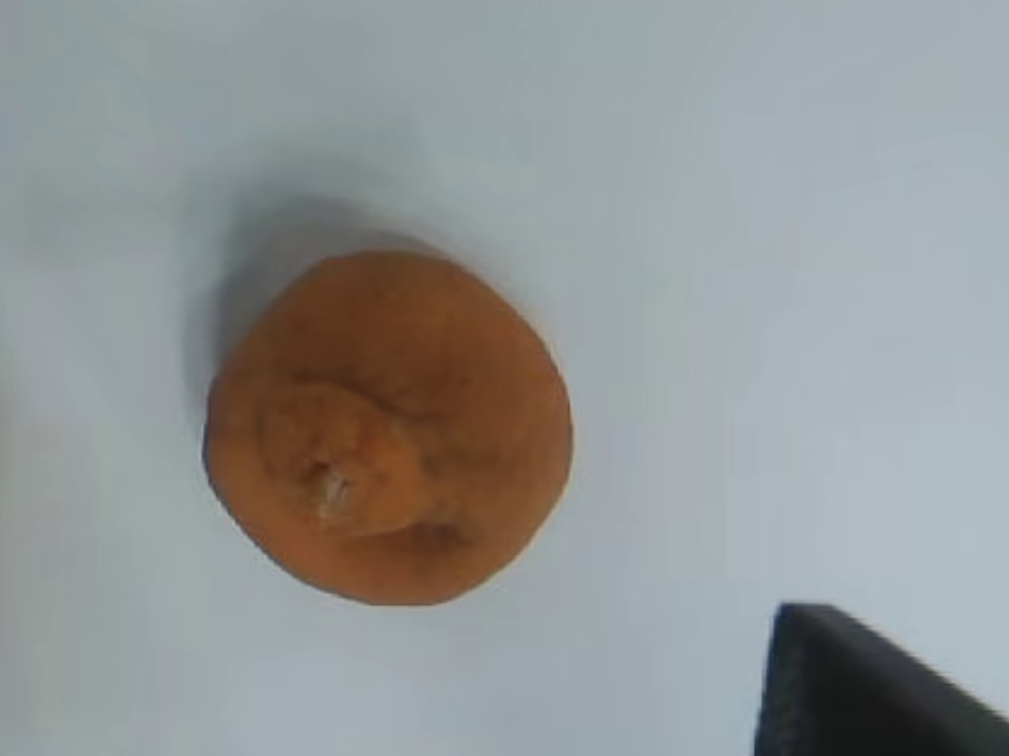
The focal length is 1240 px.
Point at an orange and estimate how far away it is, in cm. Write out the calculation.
Pixel: (386, 425)
Edge pixels: (267, 308), (515, 556)
Size in the image = sqrt((515 - 267)**2 + (556 - 308)**2) = 351 px
Real size ~ 8.0 cm
Distance = focal length * real size / size in the image = 1240 * 8.0 / 351 = 28.3 cm
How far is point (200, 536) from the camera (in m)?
0.320
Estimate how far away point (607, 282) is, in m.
0.299
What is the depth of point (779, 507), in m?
0.296
